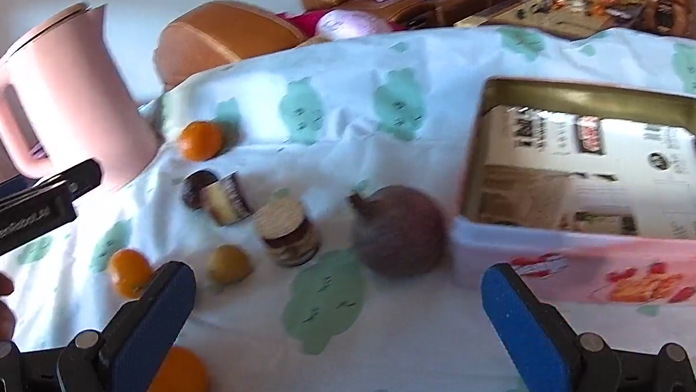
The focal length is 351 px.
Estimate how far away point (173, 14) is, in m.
2.018
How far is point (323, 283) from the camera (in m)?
0.190
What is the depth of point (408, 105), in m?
0.290
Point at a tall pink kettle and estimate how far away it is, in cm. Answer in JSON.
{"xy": [65, 109], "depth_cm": 29.2}
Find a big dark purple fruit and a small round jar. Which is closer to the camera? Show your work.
Big dark purple fruit: at (402, 240), depth ≈ 16.0 cm
Small round jar: at (289, 232), depth ≈ 19.3 cm
Compare the depths: 16.0 < 19.3
Closer to the camera: big dark purple fruit
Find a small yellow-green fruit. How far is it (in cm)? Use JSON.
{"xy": [229, 264], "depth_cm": 19.8}
